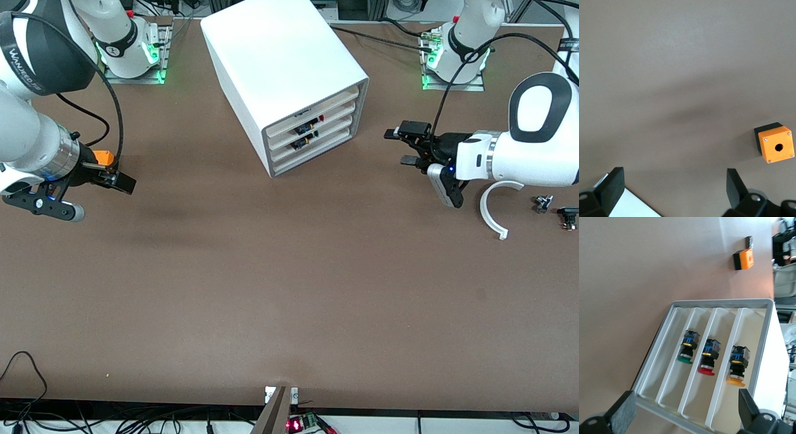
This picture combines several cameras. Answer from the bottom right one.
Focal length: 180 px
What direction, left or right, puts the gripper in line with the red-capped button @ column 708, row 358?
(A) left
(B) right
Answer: B
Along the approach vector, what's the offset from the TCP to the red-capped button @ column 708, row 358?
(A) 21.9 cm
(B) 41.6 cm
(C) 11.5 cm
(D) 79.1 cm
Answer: A
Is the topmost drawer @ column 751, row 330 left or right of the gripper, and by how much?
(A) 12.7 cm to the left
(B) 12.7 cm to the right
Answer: B
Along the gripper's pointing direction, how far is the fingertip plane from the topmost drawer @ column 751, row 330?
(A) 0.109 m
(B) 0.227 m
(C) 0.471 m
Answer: B
